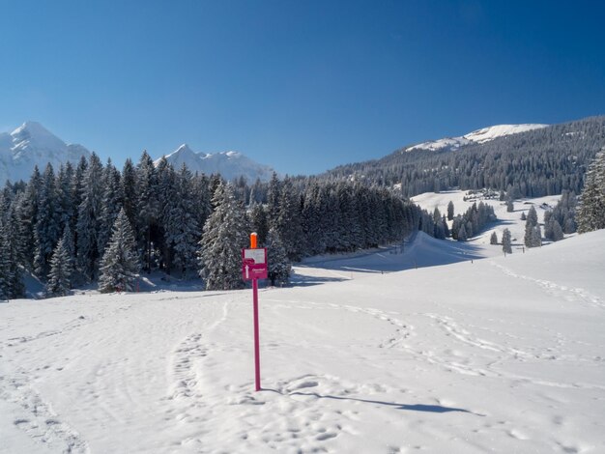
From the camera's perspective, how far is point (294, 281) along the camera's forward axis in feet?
145

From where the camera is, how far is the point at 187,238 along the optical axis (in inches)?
1775

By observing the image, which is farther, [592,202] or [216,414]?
[592,202]

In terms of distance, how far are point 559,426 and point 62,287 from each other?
42.0 metres

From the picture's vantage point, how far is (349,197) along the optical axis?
7225cm

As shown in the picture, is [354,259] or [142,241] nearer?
[142,241]

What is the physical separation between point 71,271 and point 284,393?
137 feet

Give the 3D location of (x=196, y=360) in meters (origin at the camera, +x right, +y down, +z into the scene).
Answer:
(-2.67, 3.37, 8.45)

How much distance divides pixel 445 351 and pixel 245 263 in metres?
6.12

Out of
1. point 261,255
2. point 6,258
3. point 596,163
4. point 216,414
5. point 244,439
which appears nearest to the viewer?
point 244,439

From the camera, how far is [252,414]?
209 inches

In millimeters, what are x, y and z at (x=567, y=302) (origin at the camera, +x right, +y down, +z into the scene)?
(13361, 3821, 16891)

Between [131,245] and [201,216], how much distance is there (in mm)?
14540

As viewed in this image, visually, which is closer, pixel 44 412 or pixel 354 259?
pixel 44 412

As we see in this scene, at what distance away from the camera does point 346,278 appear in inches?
1893

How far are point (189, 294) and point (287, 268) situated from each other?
1553cm

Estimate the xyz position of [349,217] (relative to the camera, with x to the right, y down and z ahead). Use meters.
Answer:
(9.75, -1.91, 69.75)

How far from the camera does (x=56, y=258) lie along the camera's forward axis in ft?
117

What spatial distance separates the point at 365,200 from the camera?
7806cm

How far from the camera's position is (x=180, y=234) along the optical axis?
45.2 m

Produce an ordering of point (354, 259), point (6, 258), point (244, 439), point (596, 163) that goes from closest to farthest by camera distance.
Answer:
point (244, 439) < point (6, 258) < point (596, 163) < point (354, 259)

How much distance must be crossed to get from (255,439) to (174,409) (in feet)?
6.51

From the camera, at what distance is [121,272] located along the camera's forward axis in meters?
34.7
